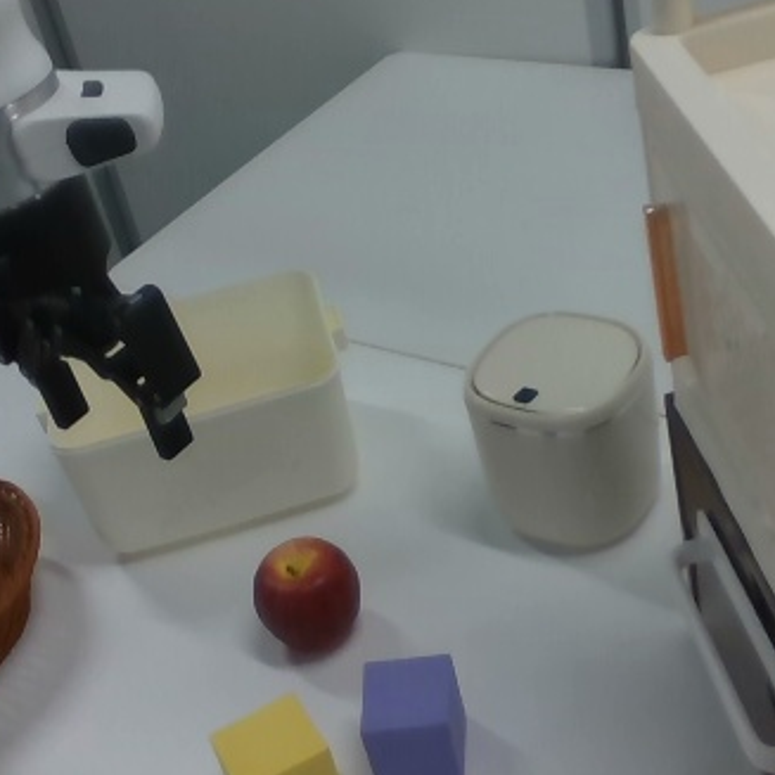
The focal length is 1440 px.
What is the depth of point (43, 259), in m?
0.73
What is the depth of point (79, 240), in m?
0.74
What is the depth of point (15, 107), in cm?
69.1
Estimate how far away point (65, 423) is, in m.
0.85
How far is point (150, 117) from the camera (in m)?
0.71
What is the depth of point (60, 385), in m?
0.84
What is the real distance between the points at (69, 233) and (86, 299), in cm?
3.7
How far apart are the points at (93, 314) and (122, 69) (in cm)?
12.8
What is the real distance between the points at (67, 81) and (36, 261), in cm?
9.2
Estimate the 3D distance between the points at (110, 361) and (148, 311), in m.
0.04
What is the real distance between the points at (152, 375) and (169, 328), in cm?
2.6
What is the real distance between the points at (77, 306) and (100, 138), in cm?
9.7
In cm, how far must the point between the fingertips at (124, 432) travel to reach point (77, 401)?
4.5
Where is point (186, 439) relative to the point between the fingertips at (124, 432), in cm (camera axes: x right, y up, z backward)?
4.0, -0.1, 4.0
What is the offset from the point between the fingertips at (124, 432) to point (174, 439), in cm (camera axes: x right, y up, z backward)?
3.4, 0.0, 4.7
